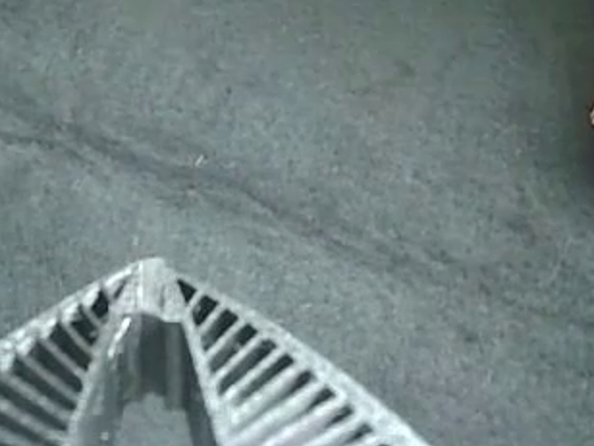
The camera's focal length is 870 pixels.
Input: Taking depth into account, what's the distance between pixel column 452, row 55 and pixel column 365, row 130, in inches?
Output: around 1.5 in
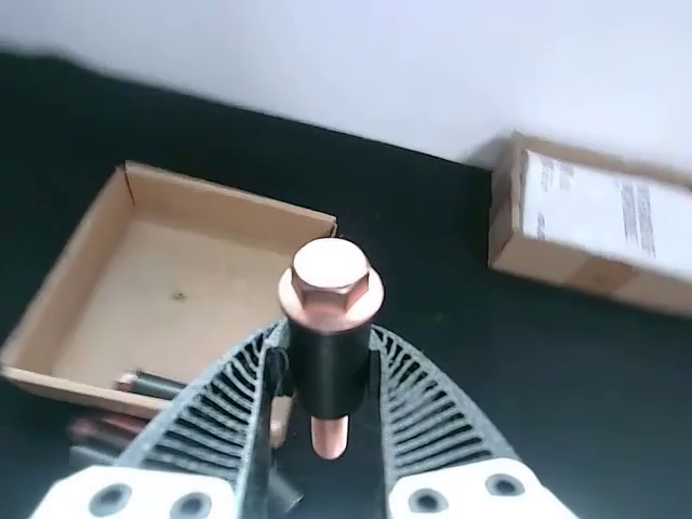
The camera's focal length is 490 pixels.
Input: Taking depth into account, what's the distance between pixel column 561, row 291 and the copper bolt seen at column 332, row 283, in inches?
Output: around 13.0 in
